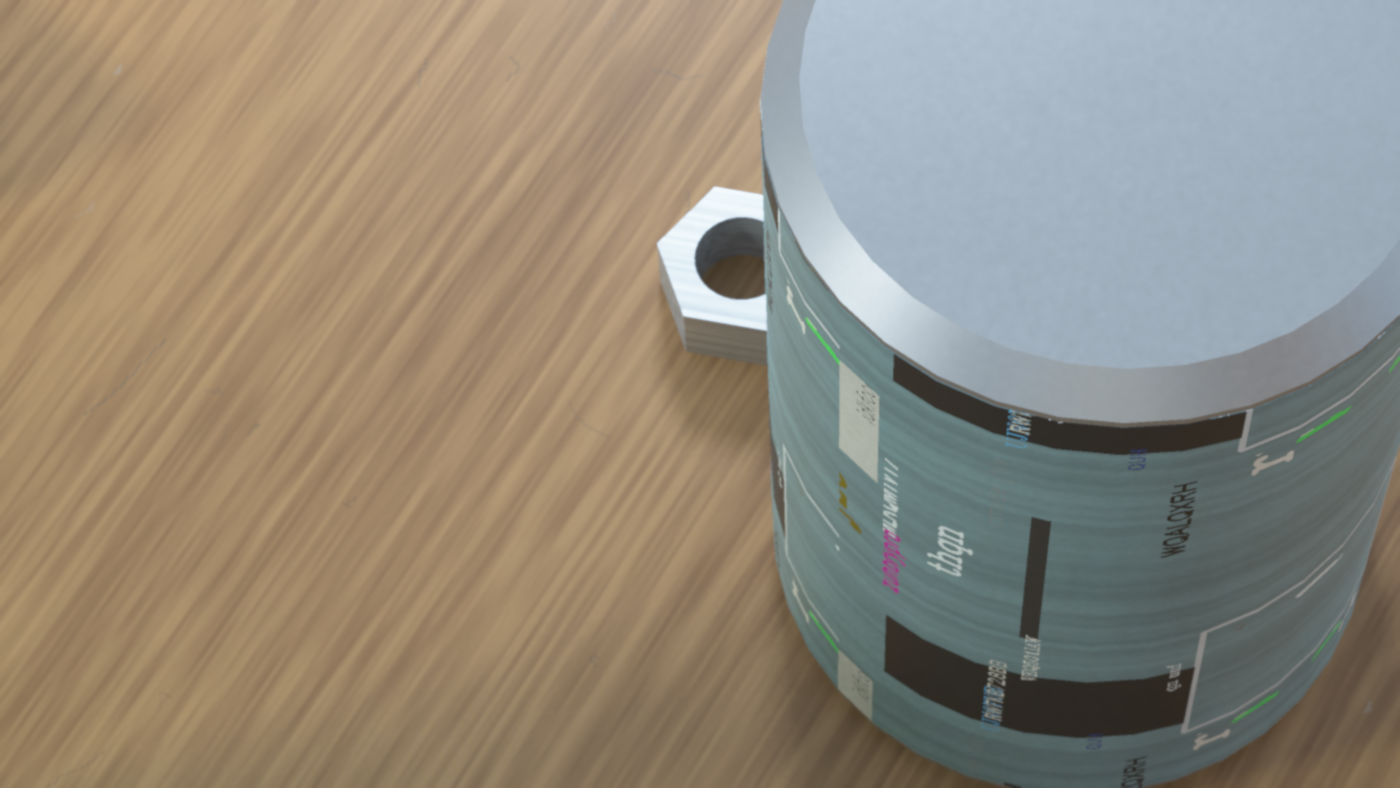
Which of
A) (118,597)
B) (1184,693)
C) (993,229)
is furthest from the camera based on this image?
(118,597)

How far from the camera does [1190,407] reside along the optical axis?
1.334 feet

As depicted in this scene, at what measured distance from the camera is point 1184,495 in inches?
16.65

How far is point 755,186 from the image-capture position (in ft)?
1.78

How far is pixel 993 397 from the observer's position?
0.41 meters

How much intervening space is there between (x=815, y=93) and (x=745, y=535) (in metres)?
0.11

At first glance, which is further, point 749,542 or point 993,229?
point 749,542

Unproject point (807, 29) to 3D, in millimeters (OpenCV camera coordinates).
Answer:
(11, -38, 424)

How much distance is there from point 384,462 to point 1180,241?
0.480 feet

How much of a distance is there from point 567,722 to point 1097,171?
0.13m

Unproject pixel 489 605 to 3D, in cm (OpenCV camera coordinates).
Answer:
(-2.7, 2.7, 51.6)

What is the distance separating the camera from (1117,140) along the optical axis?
0.42m

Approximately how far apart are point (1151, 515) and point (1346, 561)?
0.05 metres

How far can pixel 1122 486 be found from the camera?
0.42 meters

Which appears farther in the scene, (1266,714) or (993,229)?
(1266,714)

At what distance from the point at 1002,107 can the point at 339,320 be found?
141mm

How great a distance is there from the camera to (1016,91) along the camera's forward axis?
0.42m

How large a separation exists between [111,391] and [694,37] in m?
0.09

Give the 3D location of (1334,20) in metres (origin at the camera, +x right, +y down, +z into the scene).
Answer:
(0.065, -0.039, 0.423)

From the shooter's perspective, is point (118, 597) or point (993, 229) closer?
point (993, 229)

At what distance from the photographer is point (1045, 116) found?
418 mm

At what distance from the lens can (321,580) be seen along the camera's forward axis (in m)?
0.52

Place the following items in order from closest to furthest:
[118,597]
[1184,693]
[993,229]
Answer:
[993,229], [1184,693], [118,597]
